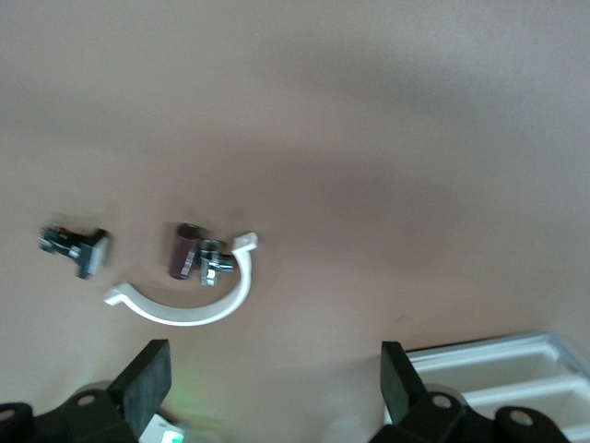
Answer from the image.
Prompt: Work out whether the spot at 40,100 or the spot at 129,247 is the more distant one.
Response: spot at 129,247

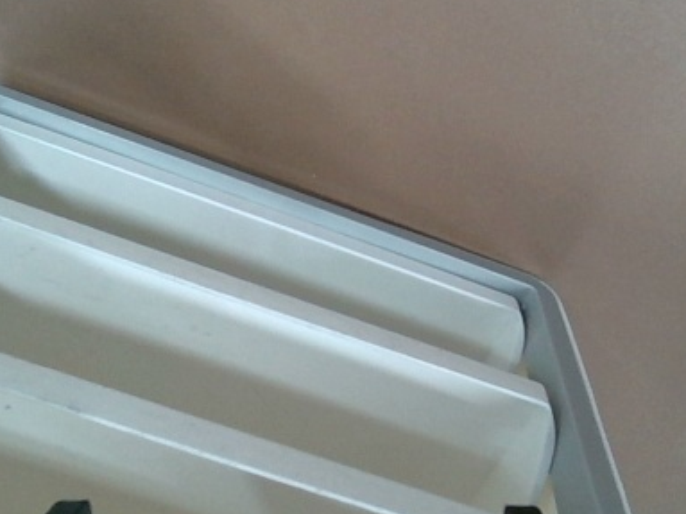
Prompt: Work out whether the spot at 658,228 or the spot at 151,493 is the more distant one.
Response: spot at 658,228

